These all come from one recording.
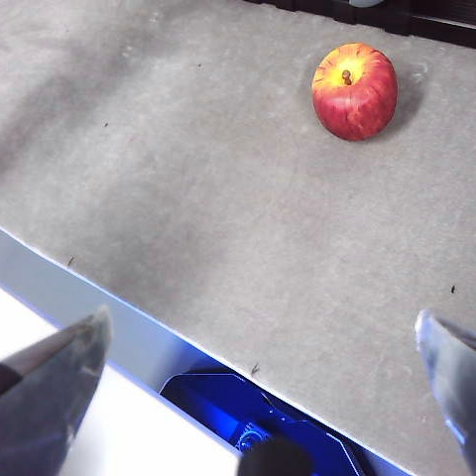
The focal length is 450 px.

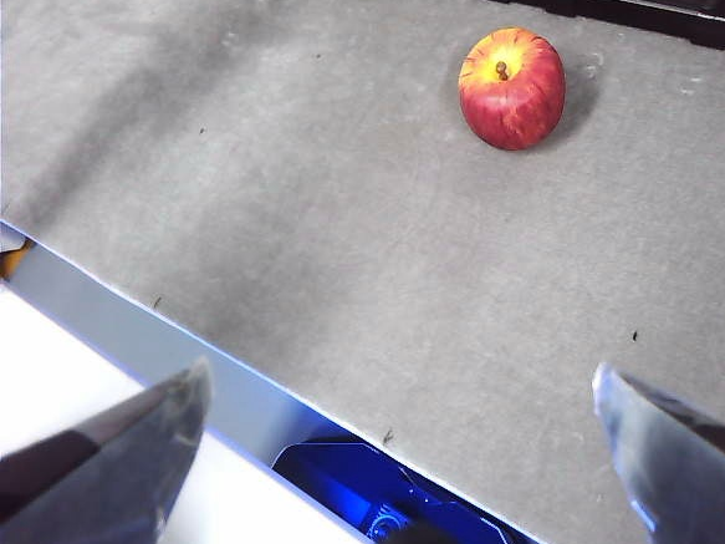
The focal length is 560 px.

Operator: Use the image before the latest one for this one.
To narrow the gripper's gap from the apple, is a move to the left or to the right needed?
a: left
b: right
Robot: b
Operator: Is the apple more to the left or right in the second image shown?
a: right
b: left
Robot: a
